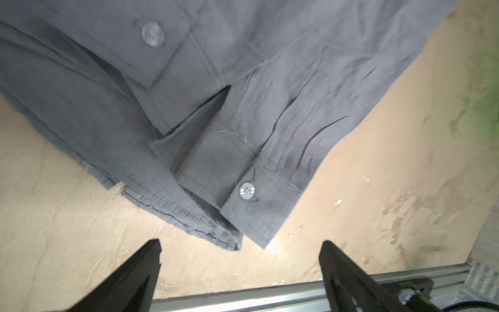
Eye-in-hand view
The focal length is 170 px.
How far away does the button located at column 153, row 35 sit from the point where this was shot?
[A] 15.6cm
[B] 24.3cm
[C] 10.0cm
[C] 10.0cm
How far away does the gray shirt sit from the point where this was shot?
[A] 12.0cm
[B] 5.9cm
[A] 12.0cm
How much jaw opening does the button located at column 153, row 35 require (centimetres)?
1.2cm
